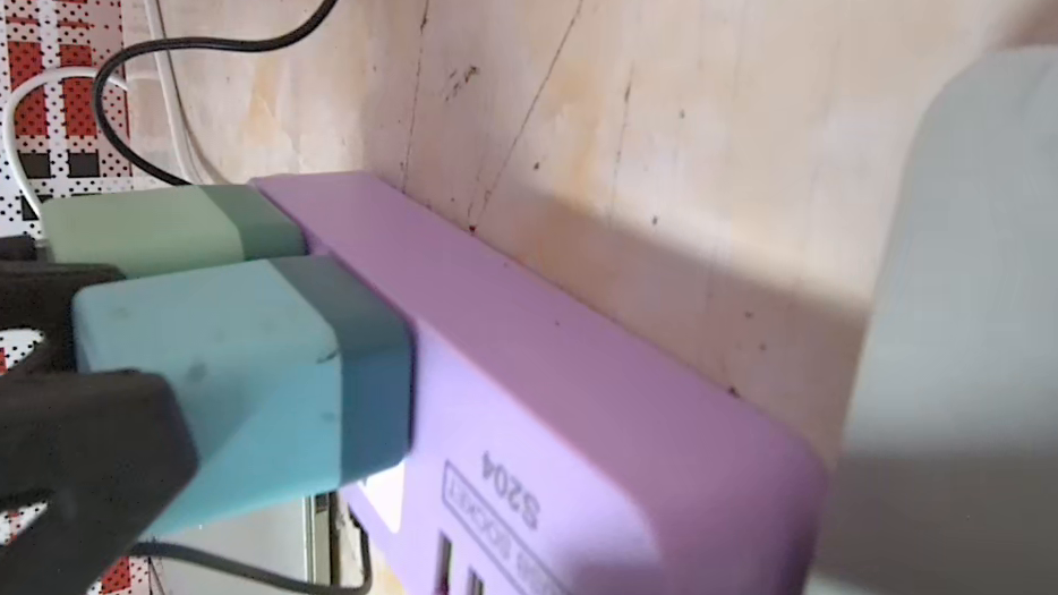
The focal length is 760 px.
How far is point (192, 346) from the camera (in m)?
0.111
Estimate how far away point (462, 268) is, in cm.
14.9
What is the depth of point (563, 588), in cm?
9.8
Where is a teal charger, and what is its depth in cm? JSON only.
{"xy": [278, 348], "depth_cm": 11.5}
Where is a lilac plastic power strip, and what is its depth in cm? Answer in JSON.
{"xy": [595, 490], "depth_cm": 9.2}
